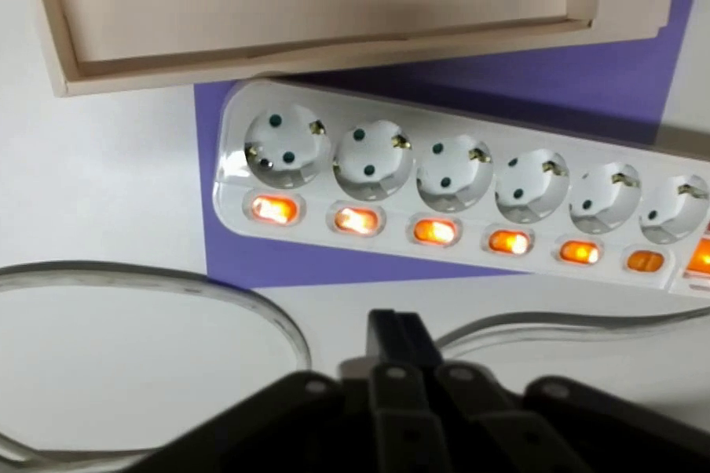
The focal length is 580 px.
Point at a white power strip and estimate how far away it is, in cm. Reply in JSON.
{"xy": [483, 210], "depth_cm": 29.0}
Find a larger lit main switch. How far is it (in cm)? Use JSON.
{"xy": [708, 257], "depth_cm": 32.3}
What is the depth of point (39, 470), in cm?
35.6
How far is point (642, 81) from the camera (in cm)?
31.3
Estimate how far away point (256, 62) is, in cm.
26.3
